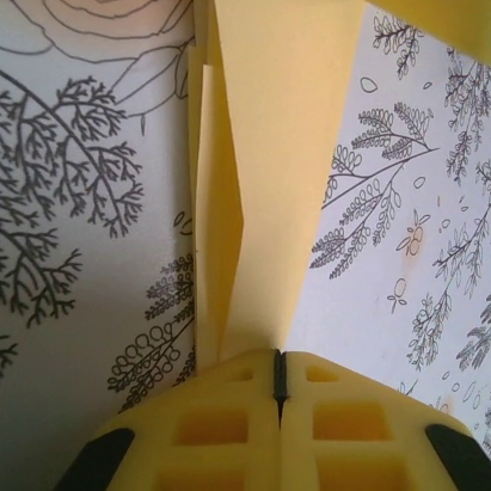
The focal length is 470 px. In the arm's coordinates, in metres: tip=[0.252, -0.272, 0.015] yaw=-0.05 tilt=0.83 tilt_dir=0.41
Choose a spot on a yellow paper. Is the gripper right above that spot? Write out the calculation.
Yellow paper: pixel (287, 19)
Where the gripper would land: (264, 369)
Offset right in the picture ~ 0.001 m
Offset up in the picture ~ 0.069 m
Picture right, in the arm's axes = (cos(yaw), sin(yaw)) = (cos(-0.05), sin(-0.05)) = (0.999, -0.050)
Picture up, in the arm's axes = (-sin(yaw), cos(yaw)) = (0.050, 0.999)
Move = offset right * picture right + offset up * picture up = 0.001 * (0.999, -0.050) + 0.069 * (0.050, 0.999) = (0.004, 0.069) m
Target = tip + move = (0.252, -0.272) + (0.004, 0.069) = (0.256, -0.203) m
Length of the move = sqrt(0.004**2 + 0.069**2) = 0.069 m
Lined up (within 0.02 m)? 0.069 >= 0.02, so no
